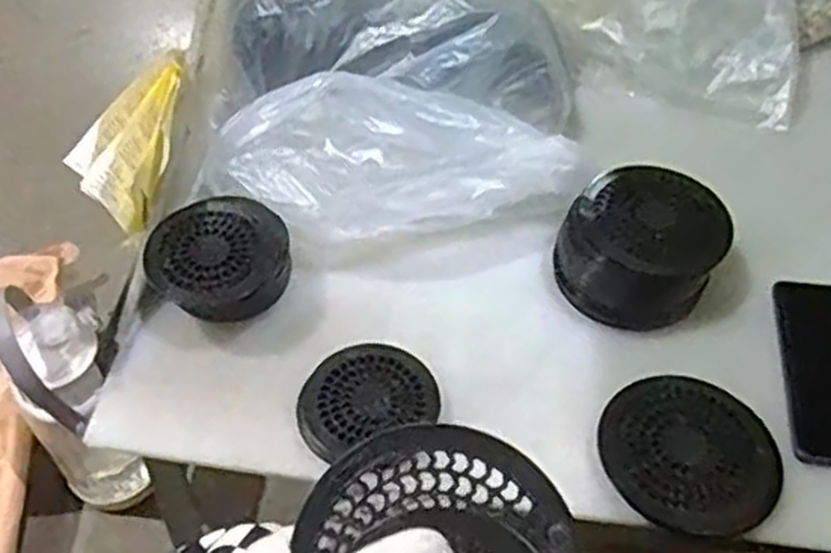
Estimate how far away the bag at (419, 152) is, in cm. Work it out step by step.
Edge pixels: (211, 176), (581, 158)
Real size ≈ 31.3 cm
Size in the image = √((581 - 211)² + (176 - 158)²) = 370 px
Focal length ≈ 870 px
Distance = focal length · real size / size in the image = 870 · 31.3 / 370 = 73.6 cm
